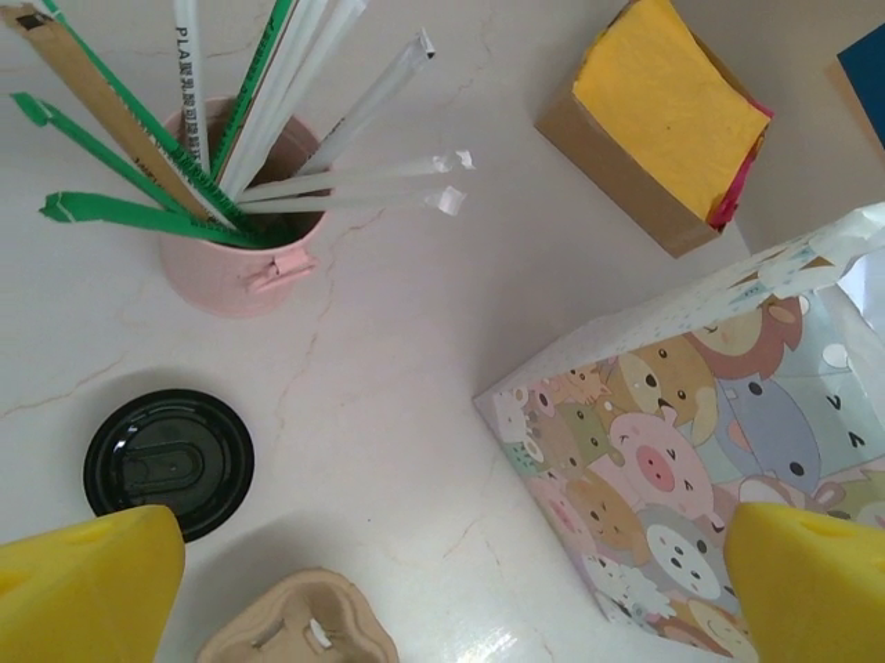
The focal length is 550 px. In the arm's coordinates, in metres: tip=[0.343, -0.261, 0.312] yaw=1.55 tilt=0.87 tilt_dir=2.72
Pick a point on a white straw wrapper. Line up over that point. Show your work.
White straw wrapper: at (437, 165)
Going straight down, the gripper lands at: (259, 521)
Gap right in the image ~ 0.047 m
Gap up in the image ~ 0.163 m
Image right, in the arm's axes = (cos(yaw), sin(yaw)) = (cos(1.55), sin(1.55)) = (0.021, 1.000)
Image up, in the arm's axes = (-sin(yaw), cos(yaw)) = (-1.000, 0.021)
Move = gap right * image right + gap up * image up = 0.047 * (0.021, 1.000) + 0.163 * (-1.000, 0.021) = (-0.162, 0.050) m
Target = tip + move = (0.343, -0.261) + (-0.162, 0.050) = (0.181, -0.211) m
Distance to move = sqrt((-0.162)**2 + 0.050**2) = 0.170 m
Lined up before the move (within 0.02 m)? 0.170 >= 0.02, so no
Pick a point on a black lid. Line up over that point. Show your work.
Black lid: at (173, 448)
Going straight down, the gripper lands at: (259, 521)
Gap right in the image ~ -0.055 m
Gap up in the image ~ 0.043 m
Image right, in the arm's axes = (cos(yaw), sin(yaw)) = (cos(1.55), sin(1.55)) = (0.021, 1.000)
Image up, in the arm's axes = (-sin(yaw), cos(yaw)) = (-1.000, 0.021)
Move = gap right * image right + gap up * image up = -0.055 * (0.021, 1.000) + 0.043 * (-1.000, 0.021) = (-0.044, -0.054) m
Target = tip + move = (0.343, -0.261) + (-0.044, -0.054) = (0.299, -0.315) m
Distance to move = sqrt((-0.044)**2 + (-0.054)**2) = 0.070 m
Lined up before the move (within 0.02 m)? 0.070 >= 0.02, so no
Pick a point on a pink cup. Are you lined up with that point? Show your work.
Pink cup: at (228, 282)
Going straight down, the gripper lands at: (259, 521)
Gap right in the image ~ -0.037 m
Gap up in the image ~ 0.131 m
Image right, in the arm's axes = (cos(yaw), sin(yaw)) = (cos(1.55), sin(1.55)) = (0.021, 1.000)
Image up, in the arm's axes = (-sin(yaw), cos(yaw)) = (-1.000, 0.021)
Move = gap right * image right + gap up * image up = -0.037 * (0.021, 1.000) + 0.131 * (-1.000, 0.021) = (-0.132, -0.034) m
Target = tip + move = (0.343, -0.261) + (-0.132, -0.034) = (0.211, -0.295) m
Distance to move = sqrt((-0.132)**2 + (-0.034)**2) = 0.136 m
Lined up (within 0.02 m)? 0.136 >= 0.02, so no
